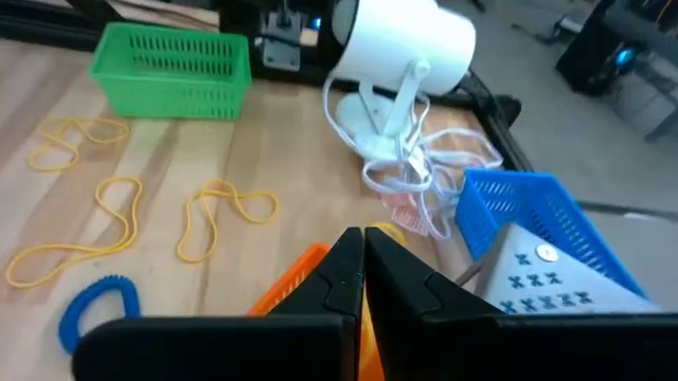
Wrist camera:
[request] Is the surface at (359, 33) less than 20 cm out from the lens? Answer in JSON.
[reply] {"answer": false}
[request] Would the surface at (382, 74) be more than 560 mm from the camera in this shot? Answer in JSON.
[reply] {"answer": false}
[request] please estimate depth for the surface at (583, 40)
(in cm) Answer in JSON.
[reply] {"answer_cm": 283.6}
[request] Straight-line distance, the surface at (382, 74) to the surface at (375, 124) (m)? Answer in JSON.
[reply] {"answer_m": 0.084}
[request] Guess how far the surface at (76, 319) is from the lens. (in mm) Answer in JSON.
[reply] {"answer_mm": 233}
